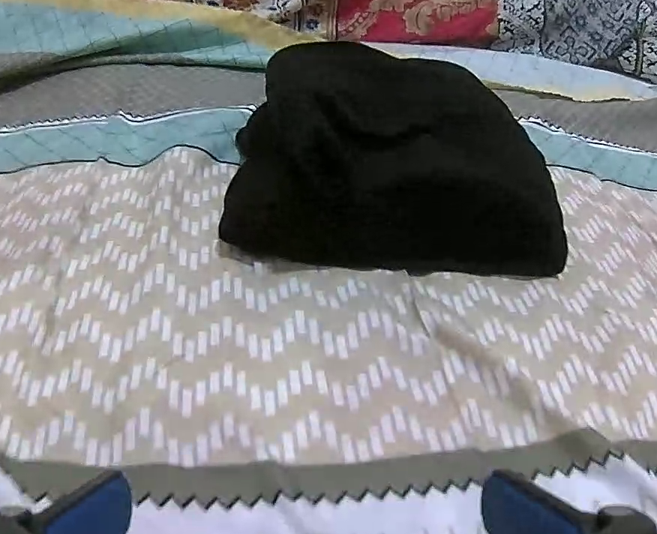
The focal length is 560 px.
Query: How much farther from the viewer is pixel (194, 166) than pixel (518, 159)?
Result: 6.1 centimeters
Query: Depth to pixel (46, 272), please.
Result: 30.9 centimeters
Query: what depth is pixel (598, 189) at
Result: 44.0 centimeters
Query: What's the depth of pixel (491, 84) in this frame?
Result: 59.0 centimeters
